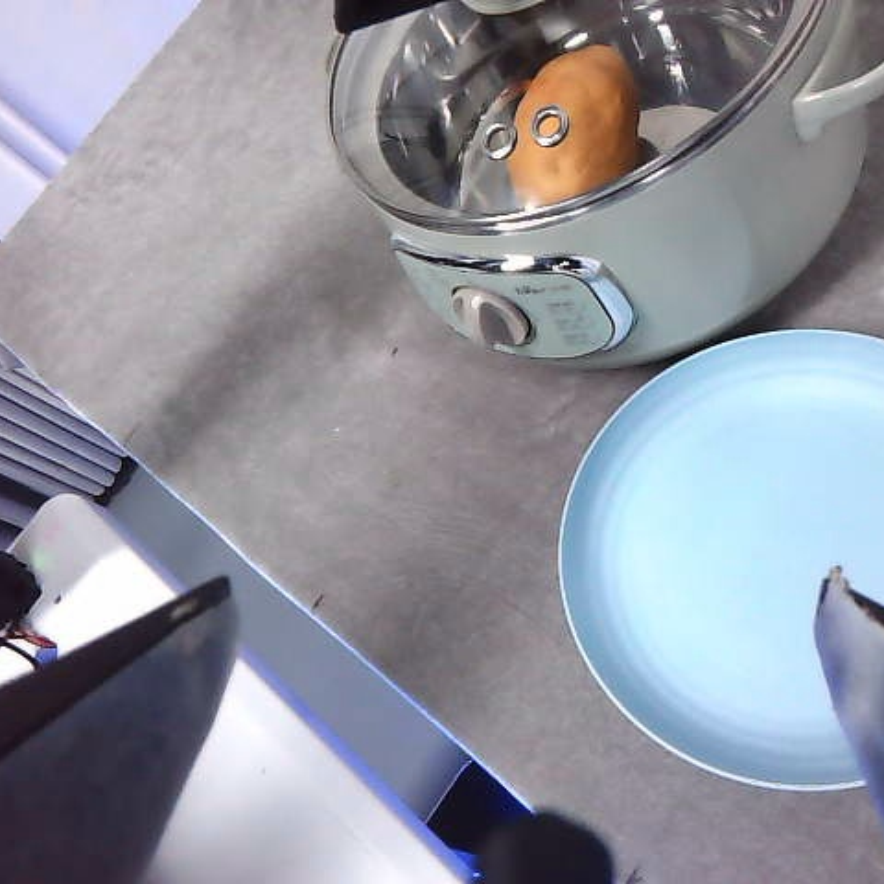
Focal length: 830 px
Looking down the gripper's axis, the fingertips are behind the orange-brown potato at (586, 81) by 12.4 inches.
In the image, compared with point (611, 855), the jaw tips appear higher.
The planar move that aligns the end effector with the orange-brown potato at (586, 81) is 1.1 inches to the right and 3.5 inches up.
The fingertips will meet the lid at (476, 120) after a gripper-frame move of 1.2 inches to the left, 2.8 inches up and 15.5 inches forward.
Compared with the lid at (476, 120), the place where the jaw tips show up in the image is lower.
